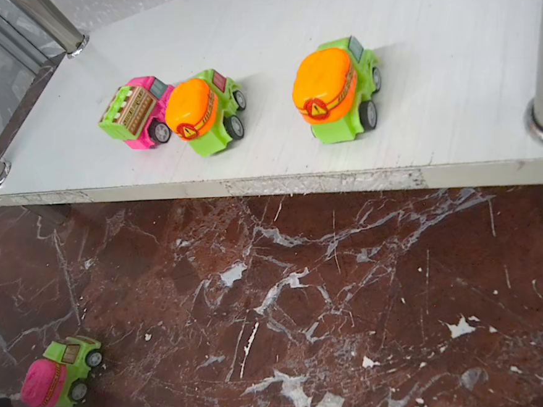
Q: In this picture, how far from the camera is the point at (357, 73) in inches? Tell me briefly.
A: Estimated at 7.7 inches.
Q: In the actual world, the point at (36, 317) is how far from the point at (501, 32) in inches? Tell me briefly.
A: Roughly 16.5 inches.
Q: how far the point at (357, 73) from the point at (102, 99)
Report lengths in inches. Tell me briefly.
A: Looks like 10.6 inches.
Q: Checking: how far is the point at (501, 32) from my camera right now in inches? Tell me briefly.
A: Somewhere near 7.4 inches.
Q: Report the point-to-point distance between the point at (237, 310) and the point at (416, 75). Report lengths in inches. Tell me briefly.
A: Roughly 6.8 inches.
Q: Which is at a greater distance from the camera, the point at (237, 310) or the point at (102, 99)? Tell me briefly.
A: The point at (102, 99).
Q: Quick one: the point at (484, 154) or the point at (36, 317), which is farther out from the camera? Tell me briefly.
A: The point at (36, 317) is the more distant one.
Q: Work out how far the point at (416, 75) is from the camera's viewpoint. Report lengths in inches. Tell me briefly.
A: 8.0 inches.
